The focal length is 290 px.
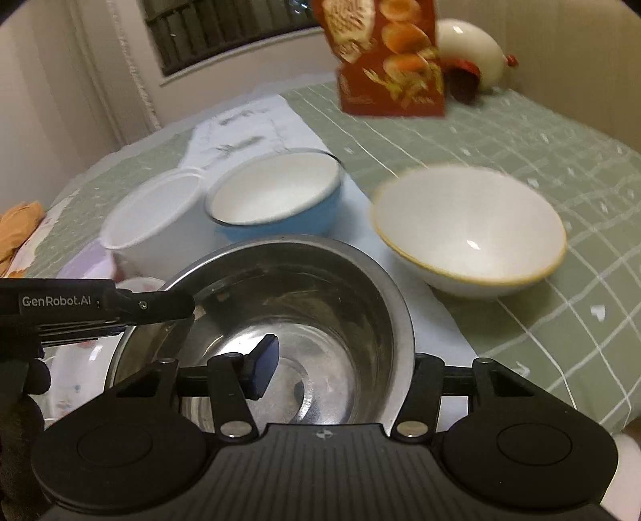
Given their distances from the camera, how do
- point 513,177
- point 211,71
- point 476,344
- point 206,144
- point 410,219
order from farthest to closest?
point 211,71, point 206,144, point 513,177, point 410,219, point 476,344

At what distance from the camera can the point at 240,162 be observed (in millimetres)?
517

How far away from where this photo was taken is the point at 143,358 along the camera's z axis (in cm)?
14.0

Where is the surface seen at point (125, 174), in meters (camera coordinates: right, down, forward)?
(-0.614, -0.291, 0.735)

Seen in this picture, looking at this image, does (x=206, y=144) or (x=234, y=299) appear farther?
(x=206, y=144)

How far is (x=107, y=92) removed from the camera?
4.903 feet

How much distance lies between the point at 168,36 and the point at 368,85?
2076 mm

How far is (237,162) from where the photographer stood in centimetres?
52.1

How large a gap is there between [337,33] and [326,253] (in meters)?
0.593

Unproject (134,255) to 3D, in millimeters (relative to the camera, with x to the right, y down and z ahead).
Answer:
(-196, -14, 262)

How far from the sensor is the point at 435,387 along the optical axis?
73mm

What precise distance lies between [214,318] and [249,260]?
0.044m

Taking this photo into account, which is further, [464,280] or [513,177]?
[513,177]

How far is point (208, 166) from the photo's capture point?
55.1 cm

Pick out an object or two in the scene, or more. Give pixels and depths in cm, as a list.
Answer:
- red egg box [388,60]: 47.1 cm
- yellow-rimmed white bowl [468,228]: 24.7 cm
- green checked tablecloth [540,159]: 33.6 cm

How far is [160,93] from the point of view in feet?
5.576

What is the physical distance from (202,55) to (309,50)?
791mm

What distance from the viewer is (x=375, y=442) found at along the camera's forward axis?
0.052 meters
